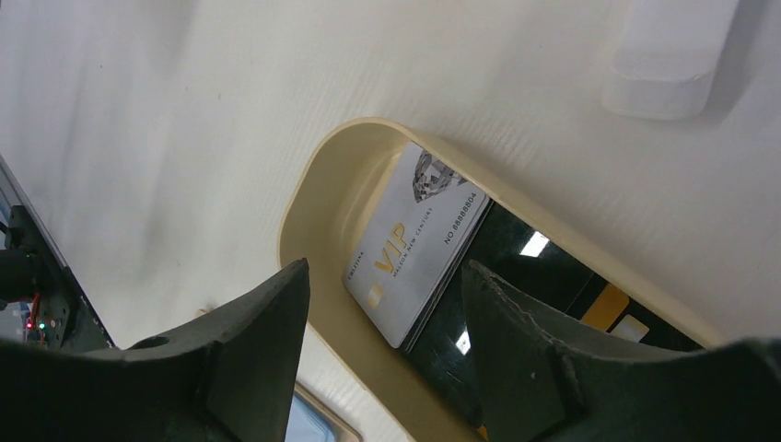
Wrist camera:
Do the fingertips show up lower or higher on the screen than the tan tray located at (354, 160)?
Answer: lower
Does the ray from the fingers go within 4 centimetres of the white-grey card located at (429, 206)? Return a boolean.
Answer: true
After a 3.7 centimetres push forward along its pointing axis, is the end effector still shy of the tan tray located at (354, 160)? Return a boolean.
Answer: true
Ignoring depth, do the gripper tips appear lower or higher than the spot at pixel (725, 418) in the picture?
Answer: higher
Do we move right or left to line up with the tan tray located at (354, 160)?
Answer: left
